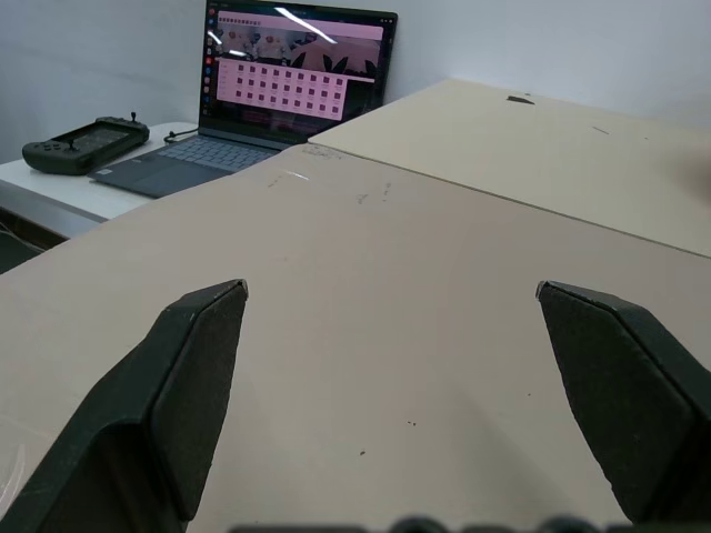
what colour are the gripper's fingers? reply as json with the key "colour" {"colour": "black"}
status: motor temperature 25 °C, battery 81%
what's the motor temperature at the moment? the motor temperature is 25 °C.
What's the z-distance of the game controller near column 83, row 143 from the camera? I need it in centimeters. Roughly is fine. I'd estimate 61 centimetres.
I want the one farther from the camera, pixel column 168, row 221 or pixel column 563, row 289. I think pixel column 168, row 221.
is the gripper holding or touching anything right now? no, the gripper is open and there's nothing between its fingers.
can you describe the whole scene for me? an open black gripper is over a mostly bare, pale beige tabletop with a few small marks and specks on it. behind it, an open laptop with a pinkish window on its screen sits on a white surface next to a dark handheld controller with two sticks. the wall at the back is plain and pale.
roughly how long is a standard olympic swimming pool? 50 metres
